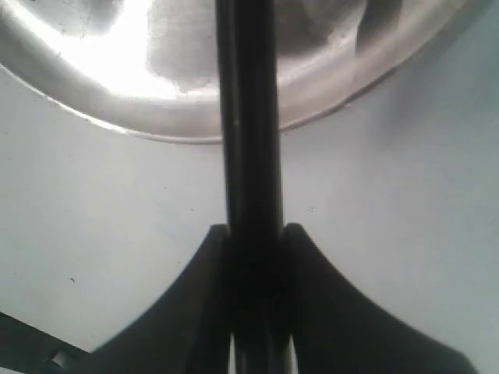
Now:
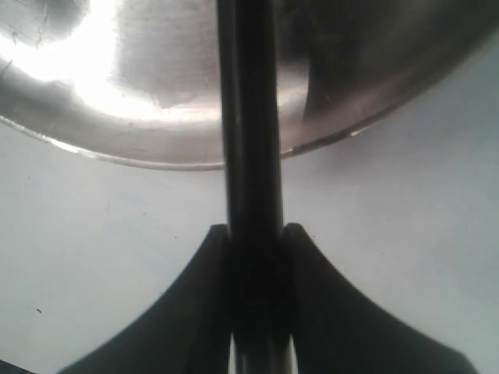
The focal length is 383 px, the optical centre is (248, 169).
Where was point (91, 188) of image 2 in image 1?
[122, 163]
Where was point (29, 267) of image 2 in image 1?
[65, 238]
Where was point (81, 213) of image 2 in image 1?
[112, 187]
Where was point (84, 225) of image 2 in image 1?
[115, 198]
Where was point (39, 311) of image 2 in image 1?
[72, 280]
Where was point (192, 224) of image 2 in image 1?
[209, 197]
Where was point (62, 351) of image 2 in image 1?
[90, 320]
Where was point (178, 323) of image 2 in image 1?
on the gripper
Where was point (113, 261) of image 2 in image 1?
[138, 232]
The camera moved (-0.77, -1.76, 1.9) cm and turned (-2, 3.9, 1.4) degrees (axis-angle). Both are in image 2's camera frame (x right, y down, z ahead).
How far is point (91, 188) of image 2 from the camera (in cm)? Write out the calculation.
Match in image 1: (122, 163)
Lens distortion: small
Corrected for the turn = (122, 163) rotated by (2, -3.9, -1.4) degrees = (92, 153)
Disparity in y = 153 - 188 = -35 px
Pixels from centre = 153 - 169 = -16 px
Depth = (focal length * move down - pixels from centre * move ahead) / disparity = (383 * (-1.76) - (-16) * 1.9) / (-35) = (-674.08 - (-30.4)) / (-35) = -643.68 / (-35) = 18.4 cm
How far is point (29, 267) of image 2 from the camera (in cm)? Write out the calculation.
Match in image 1: (65, 238)
Lens distortion: small
Corrected for the turn = (65, 238) rotated by (2, -3.9, -1.4) degrees = (35, 231)
Disparity in y = 231 - 267 = -36 px
Pixels from centre = 231 - 169 = 62 px
Depth = (focal length * move down - pixels from centre * move ahead) / disparity = (383 * (-1.76) - 62 * 1.9) / (-36) = (-674.08 - 117.8) / (-36) = -791.88 / (-36) = 22.0 cm
